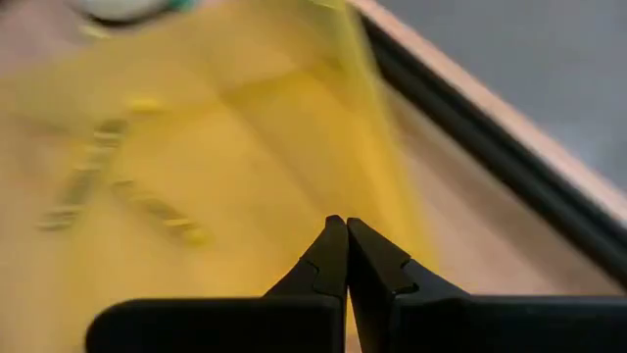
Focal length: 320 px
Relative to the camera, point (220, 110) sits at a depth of 9.5 inches.
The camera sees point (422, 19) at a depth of 9.7 inches.
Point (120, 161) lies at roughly 9.6 inches from the camera.
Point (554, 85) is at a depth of 8.6 inches.
